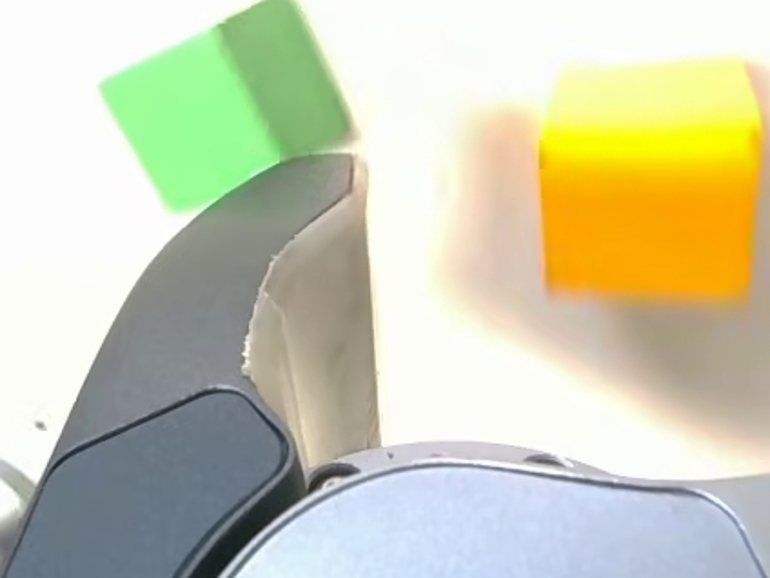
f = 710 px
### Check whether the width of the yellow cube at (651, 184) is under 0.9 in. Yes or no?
no

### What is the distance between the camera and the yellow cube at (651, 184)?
~14 cm

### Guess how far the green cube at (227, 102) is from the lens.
~16 cm

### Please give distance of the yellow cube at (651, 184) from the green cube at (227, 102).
~9 cm

